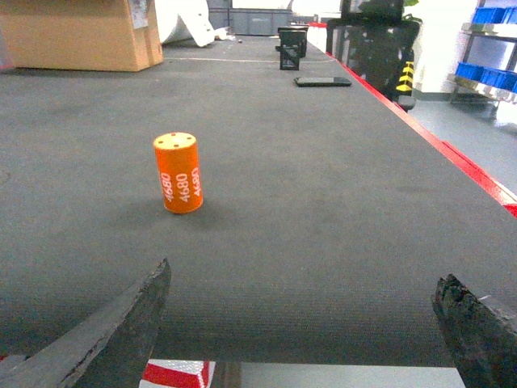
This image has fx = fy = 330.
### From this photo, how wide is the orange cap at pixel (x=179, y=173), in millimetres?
roughly 43 mm

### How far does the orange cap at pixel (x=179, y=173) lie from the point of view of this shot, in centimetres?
roughly 34.2 cm

